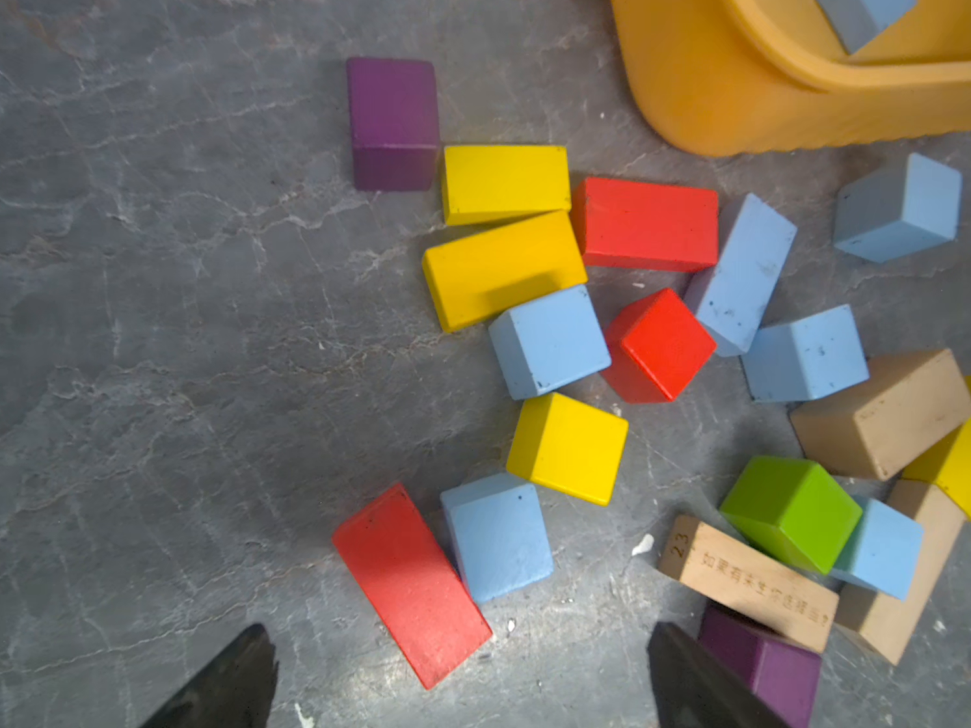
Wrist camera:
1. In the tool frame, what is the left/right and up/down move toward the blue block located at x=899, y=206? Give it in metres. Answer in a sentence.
To line the gripper up with the blue block located at x=899, y=206 in its own frame, it should move 0.187 metres right and 0.067 metres up.
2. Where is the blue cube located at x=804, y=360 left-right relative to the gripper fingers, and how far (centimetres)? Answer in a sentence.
The lateral move that lines the hand up with the blue cube located at x=804, y=360 is 13.5 centimetres right.
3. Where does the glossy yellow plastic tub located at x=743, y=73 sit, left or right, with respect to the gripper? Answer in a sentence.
Aligning the TCP with the glossy yellow plastic tub located at x=743, y=73 requires a shift to the right.
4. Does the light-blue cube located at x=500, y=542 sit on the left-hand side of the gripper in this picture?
No
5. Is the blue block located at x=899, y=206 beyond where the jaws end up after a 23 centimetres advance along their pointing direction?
No
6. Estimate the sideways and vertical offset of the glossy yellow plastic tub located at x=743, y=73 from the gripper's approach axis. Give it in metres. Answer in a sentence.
To line the gripper up with the glossy yellow plastic tub located at x=743, y=73 in its own frame, it should move 0.093 metres right and 0.109 metres up.
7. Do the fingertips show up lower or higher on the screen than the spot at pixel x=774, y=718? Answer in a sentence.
The fingertips are higher in the shot.
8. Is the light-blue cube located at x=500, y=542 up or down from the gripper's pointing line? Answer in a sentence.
To aim directly at the light-blue cube located at x=500, y=542, the end effector must shift, in its own frame, down.
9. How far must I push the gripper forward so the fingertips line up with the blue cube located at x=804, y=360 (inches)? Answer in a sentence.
Along the tool axis, the blue cube located at x=804, y=360 sits beyond the tool tip by 3.7 inches.
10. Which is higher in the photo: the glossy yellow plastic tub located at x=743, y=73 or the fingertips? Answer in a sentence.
The glossy yellow plastic tub located at x=743, y=73 is higher in the photo.
